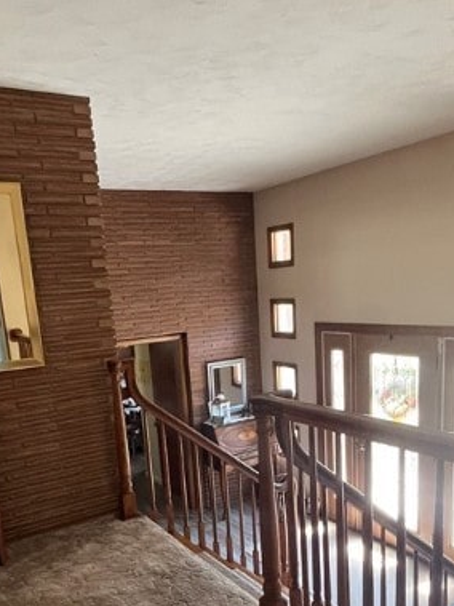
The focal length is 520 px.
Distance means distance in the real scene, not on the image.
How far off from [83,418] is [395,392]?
3.36 metres

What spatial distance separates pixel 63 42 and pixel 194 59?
668 mm

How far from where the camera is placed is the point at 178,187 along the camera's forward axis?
6587 mm

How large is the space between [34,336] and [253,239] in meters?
4.47

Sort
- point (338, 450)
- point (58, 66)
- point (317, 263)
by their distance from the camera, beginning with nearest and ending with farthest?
point (338, 450), point (58, 66), point (317, 263)

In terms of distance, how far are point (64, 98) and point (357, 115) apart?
6.84ft

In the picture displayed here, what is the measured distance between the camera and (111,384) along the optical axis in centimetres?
332

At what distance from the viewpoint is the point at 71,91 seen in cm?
329

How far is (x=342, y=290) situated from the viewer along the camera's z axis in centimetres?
596

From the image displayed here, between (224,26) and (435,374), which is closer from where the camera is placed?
(224,26)

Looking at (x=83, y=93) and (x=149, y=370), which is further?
(x=149, y=370)

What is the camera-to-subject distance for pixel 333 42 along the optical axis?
293 centimetres

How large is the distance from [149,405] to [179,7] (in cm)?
198

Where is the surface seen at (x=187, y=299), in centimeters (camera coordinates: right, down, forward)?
(-49, 2, 674)

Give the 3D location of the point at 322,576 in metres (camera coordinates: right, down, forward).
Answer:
(0.39, 1.09, 1.93)

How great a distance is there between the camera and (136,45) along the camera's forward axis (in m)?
2.79

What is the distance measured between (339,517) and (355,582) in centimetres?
344

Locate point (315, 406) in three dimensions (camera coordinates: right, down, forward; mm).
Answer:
(298, 357, 1732)

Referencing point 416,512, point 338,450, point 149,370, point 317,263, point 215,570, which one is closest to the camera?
point 338,450

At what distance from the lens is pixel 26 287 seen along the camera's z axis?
123 inches

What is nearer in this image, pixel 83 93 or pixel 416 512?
pixel 83 93

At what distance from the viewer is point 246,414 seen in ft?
22.4

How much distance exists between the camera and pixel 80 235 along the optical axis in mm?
3326
